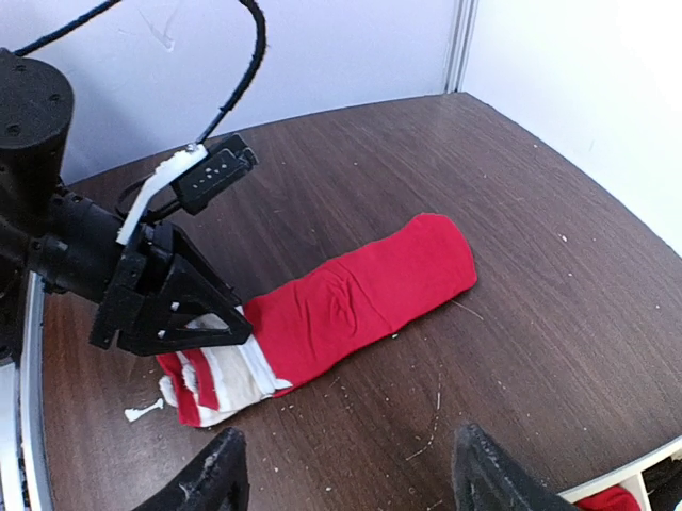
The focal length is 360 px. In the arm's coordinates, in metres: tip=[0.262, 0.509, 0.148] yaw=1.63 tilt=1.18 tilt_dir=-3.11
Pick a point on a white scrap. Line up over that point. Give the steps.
White scrap: pixel (133, 414)
Spot straight below the gripper: (342, 494)
Error right in the picture ≈ -0.150 m
Error up in the picture ≈ 0.040 m
Picture right, in the arm's axes = (cos(yaw), sin(yaw)) = (cos(1.63), sin(1.63)) = (-0.059, 0.998)
Picture up, in the arm's axes = (-sin(yaw), cos(yaw)) = (-0.998, -0.059)
Move = error right × picture right + error up × picture up = -0.150 × (-0.059, 0.998) + 0.040 × (-0.998, -0.059) = (-0.031, -0.152) m
Target = tip + move = (0.262, 0.509) + (-0.031, -0.152) = (0.231, 0.357) m
Length of the move = √((-0.031)² + (-0.152)²) = 0.155 m
Lined up before moving (within 0.02 m)? 0.155 ≥ 0.02, so no
